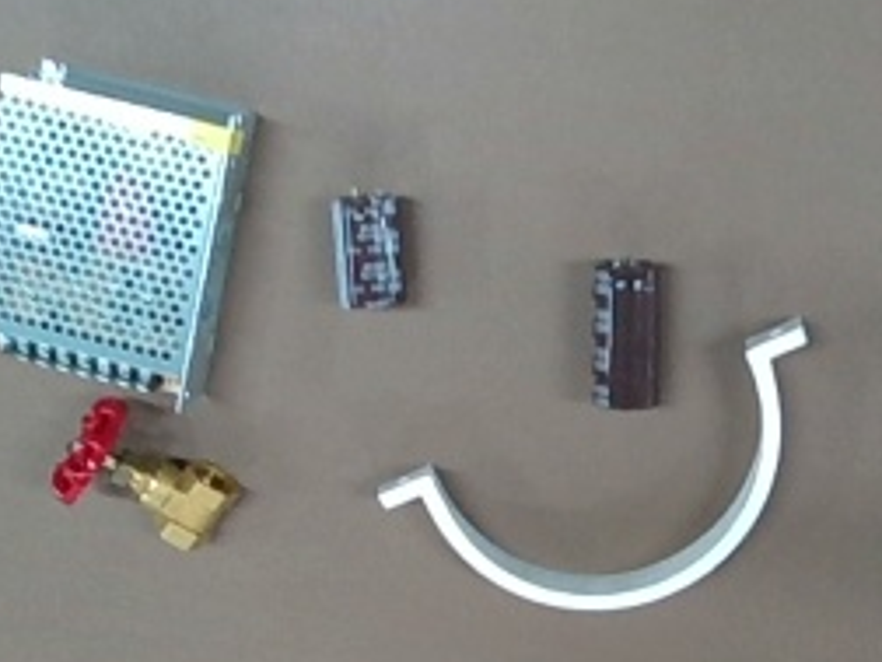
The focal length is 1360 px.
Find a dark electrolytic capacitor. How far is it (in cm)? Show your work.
Location: (631, 295)
Edge pixels: (626, 260), (626, 408)
Size in pixels = 408 - 260 = 148 px
Real size ≈ 6.2 cm
Distance = focal length × real size / size in pixels = 1360 × 6.2 / 148 = 57.0 cm
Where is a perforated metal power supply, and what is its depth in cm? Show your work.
Location: (117, 180)
Edge pixels: (75, 374), (132, 85)
Size in pixels = √((132 - 75)² + (374 - 85)²) = 295 px
Real size ≈ 12.7 cm
Distance = focal length × real size / size in pixels = 1360 × 12.7 / 295 = 58.5 cm
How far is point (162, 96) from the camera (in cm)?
58.3
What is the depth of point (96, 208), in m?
0.568
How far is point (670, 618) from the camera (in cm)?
62.7
